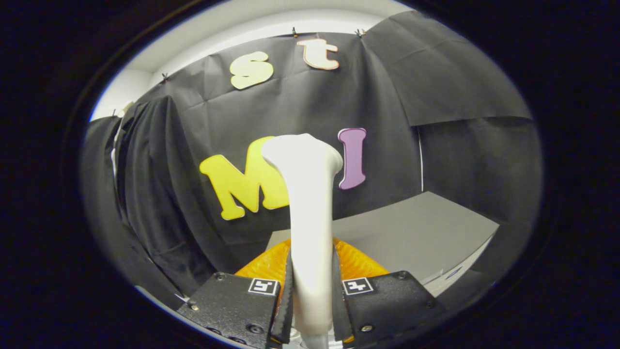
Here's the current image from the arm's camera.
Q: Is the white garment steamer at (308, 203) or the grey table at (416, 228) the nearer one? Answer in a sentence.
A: Of the two, the white garment steamer at (308, 203) and the grey table at (416, 228), the one nearest the camera is the white garment steamer.
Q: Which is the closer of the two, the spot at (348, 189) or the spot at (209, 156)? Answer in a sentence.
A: Out of the spot at (348, 189) and the spot at (209, 156), closest to the camera is the spot at (209, 156).
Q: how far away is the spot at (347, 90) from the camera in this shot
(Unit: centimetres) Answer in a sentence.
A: From the lens, the spot at (347, 90) is about 58.5 centimeters away.
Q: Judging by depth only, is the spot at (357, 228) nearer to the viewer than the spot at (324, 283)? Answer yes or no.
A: No.
